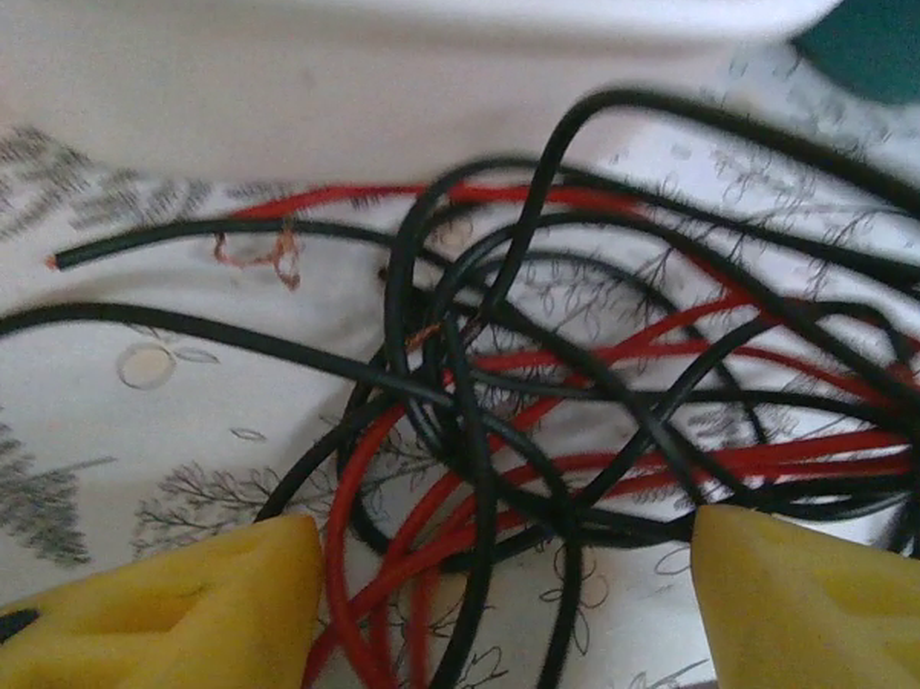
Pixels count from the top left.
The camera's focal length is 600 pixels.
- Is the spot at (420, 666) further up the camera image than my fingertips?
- no
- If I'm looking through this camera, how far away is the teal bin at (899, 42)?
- 0.16m
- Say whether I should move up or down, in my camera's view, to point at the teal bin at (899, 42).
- up
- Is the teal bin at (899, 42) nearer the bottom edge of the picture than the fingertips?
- no
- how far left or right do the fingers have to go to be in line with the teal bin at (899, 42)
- right by 0.11m
